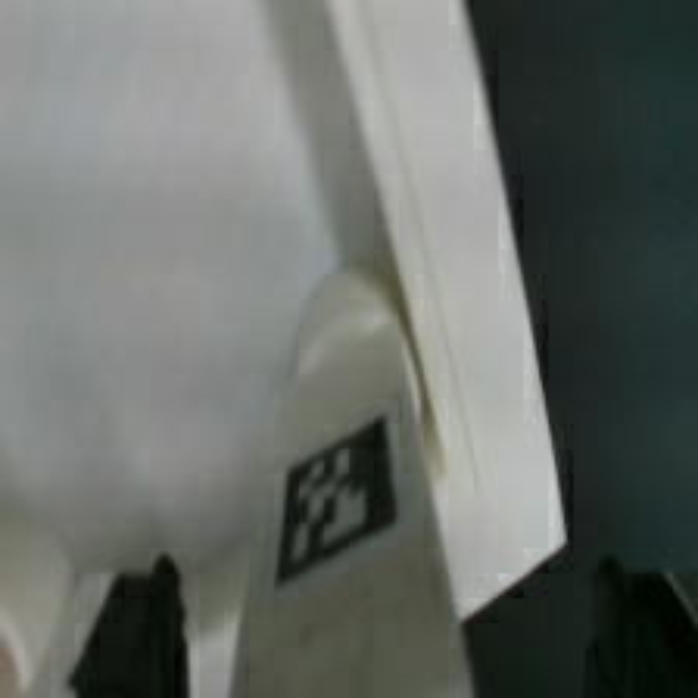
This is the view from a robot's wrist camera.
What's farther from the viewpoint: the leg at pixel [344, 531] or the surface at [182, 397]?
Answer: surface at [182, 397]
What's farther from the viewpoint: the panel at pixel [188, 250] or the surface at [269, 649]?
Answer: panel at pixel [188, 250]
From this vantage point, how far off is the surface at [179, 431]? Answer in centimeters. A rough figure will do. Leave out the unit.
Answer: 15
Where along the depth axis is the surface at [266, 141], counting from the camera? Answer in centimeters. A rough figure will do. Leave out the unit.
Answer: 14
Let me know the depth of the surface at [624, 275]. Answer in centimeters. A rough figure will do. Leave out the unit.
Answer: 16
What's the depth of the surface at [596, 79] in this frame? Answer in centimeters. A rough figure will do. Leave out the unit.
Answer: 15
